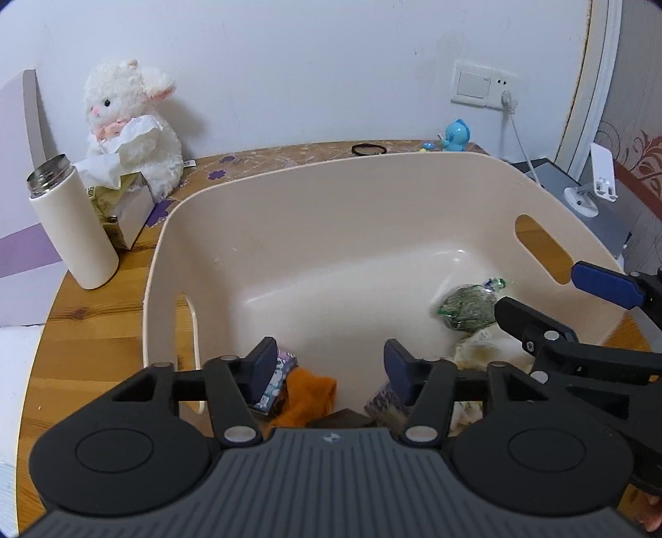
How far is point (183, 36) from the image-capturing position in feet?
1.084

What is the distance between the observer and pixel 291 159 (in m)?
0.480

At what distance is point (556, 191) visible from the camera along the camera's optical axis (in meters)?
0.512

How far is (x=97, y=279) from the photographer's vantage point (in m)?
0.276

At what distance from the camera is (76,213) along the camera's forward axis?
0.225 m

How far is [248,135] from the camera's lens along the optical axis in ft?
1.600

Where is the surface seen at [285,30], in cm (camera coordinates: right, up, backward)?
(-7.1, 36.7, -36.7)

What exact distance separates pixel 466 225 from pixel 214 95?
42.5 centimetres

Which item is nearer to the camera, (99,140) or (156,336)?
(156,336)

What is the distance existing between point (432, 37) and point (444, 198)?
14.35 inches

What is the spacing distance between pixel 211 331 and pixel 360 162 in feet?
0.552

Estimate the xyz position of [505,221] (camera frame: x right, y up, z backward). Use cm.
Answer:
(16.7, 4.5, -26.2)

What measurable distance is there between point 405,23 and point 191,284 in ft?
1.664

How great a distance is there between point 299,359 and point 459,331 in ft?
0.452

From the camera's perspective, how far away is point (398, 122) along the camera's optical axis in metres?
0.524

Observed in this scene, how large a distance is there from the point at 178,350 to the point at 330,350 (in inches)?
5.20

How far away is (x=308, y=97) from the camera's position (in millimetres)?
461

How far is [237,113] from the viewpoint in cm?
45.4

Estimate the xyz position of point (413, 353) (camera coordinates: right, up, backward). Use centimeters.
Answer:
(6.6, -6.8, -23.8)

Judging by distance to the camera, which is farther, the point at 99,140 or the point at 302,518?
the point at 99,140

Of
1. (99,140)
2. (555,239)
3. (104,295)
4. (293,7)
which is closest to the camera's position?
(555,239)

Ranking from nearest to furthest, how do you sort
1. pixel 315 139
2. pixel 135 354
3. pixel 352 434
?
pixel 352 434, pixel 135 354, pixel 315 139
